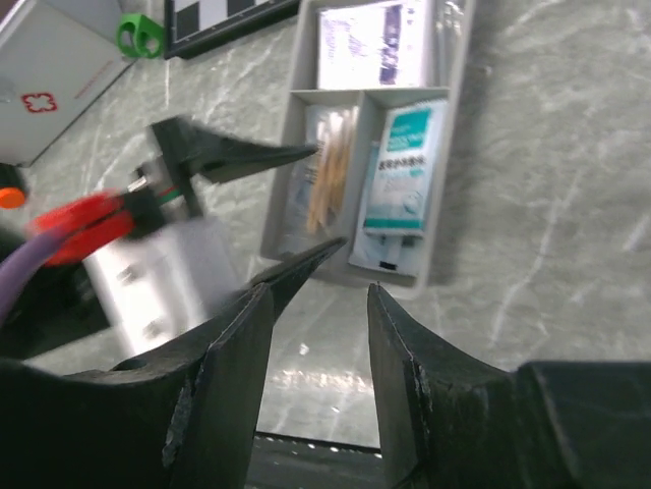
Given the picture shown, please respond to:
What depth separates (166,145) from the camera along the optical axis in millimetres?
185

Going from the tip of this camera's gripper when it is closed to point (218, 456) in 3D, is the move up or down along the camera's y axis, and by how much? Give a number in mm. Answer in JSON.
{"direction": "down", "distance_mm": 25}

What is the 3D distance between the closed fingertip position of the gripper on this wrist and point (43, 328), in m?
0.153

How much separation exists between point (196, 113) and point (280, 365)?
276mm

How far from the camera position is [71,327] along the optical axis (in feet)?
0.675

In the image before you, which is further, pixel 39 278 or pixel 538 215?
pixel 538 215

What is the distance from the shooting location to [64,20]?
409 millimetres

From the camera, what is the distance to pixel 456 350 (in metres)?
0.086

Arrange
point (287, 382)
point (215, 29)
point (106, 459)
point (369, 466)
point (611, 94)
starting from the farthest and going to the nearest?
point (215, 29)
point (287, 382)
point (369, 466)
point (611, 94)
point (106, 459)

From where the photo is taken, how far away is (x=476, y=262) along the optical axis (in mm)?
287

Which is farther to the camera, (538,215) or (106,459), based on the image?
(538,215)

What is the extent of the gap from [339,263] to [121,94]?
0.368 metres

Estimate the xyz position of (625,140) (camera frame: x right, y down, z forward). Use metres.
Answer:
(0.188, -0.066, 0.255)

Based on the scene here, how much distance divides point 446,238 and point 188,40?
335 mm

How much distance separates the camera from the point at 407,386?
0.067 m

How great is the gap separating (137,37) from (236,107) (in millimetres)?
153

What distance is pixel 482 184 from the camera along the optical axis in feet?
0.954

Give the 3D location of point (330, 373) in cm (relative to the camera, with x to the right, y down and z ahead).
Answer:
(-0.3, 10.8, 33.0)

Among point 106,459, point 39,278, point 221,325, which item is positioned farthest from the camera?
point 39,278

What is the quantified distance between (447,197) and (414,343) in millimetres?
230

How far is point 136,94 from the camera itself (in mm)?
475

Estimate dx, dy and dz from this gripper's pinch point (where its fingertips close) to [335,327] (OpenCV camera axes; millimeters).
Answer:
(7, 52, 183)

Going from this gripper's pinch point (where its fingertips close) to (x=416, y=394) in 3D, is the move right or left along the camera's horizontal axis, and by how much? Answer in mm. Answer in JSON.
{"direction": "right", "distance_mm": 18}

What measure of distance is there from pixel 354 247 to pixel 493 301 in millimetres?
114

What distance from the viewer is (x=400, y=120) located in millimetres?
314

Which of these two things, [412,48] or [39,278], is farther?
[412,48]

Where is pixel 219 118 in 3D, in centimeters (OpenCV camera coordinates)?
(-11.8, -12.8, 41.2)
